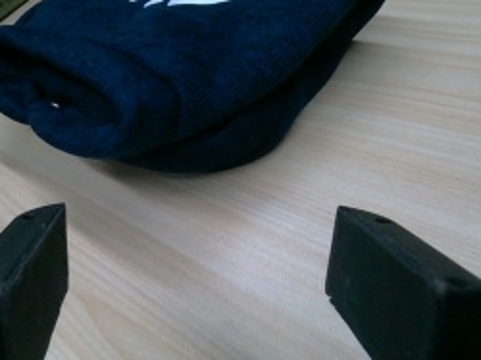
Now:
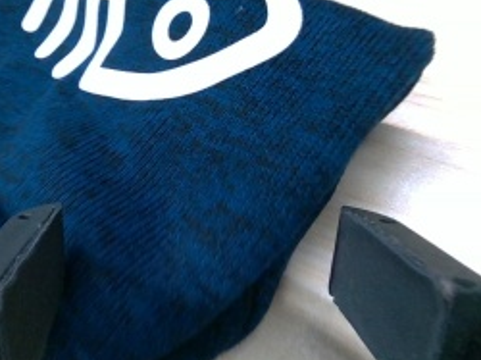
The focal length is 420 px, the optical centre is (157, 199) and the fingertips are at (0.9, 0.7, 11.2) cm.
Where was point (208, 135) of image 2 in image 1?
[257, 10]
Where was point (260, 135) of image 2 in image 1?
[291, 3]
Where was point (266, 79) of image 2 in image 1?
out of view
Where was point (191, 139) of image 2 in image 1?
[246, 15]
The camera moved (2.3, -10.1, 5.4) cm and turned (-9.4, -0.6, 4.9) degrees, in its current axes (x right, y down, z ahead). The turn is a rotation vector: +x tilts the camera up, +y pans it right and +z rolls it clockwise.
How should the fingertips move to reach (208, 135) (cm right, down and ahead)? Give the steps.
In image 1: (257, 10)
Lens distortion: small
Corrected for the turn = (257, 10) rotated by (9.4, 0.6, -4.9) degrees = (250, -90)
Shift in y = -90 - 135 = -225 px
Pixels from centre = -90 - 199 = -289 px
Depth = (focal length · move down - pixels from centre · move ahead) / shift = (420 · (-10.1) - (-289) · 5.4) / (-225) = (-4242 - (-1560.6)) / (-225) = -2681.4 / (-225) = 11.9 cm
Right of the camera = (x - centre x) · depth / focal length = (208 - 157) · 11.9 / 420 = 1.4 cm
Down from the camera = (y - centre y) · depth / focal length = (135 - 199) · 11.9 / 420 = -1.8 cm
Offset = (right, down, depth) - fingertips = (1.4, -1.8, 11.9) - (0.9, 0.7, 11.2) = (0.5, -2.5, 0.7) cm
Between the fingers? no
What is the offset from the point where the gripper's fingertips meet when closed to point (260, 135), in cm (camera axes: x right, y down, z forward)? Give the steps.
In image 1: (291, 3)
Lens distortion: small
Corrected for the turn = (291, 3) rotated by (9.4, 0.6, -4.9) degrees = (287, -102)
Shift in y = -102 - 135 = -237 px
Pixels from centre = -102 - 199 = -301 px
Depth = (focal length · move down - pixels from centre · move ahead) / shift = (420 · (-10.1) - (-301) · 5.4) / (-237) = (-4242 - (-1625.4)) / (-237) = -2616.6 / (-237) = 11.0 cm
Right of the camera = (x - centre x) · depth / focal length = (260 - 157) · 11.0 / 420 = 2.7 cm
Down from the camera = (y - centre y) · depth / focal length = (135 - 199) · 11.0 / 420 = -1.7 cm
Offset = (right, down, depth) - fingertips = (2.7, -1.7, 11.0) - (0.9, 0.7, 11.2) = (1.8, -2.4, -0.2) cm
Between the fingers? no
